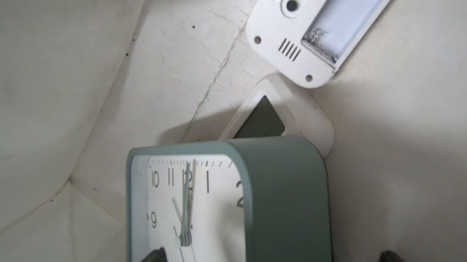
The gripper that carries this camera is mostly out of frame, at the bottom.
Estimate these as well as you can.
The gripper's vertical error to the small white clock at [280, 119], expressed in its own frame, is 0.040 m up.
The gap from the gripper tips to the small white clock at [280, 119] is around 0.052 m.
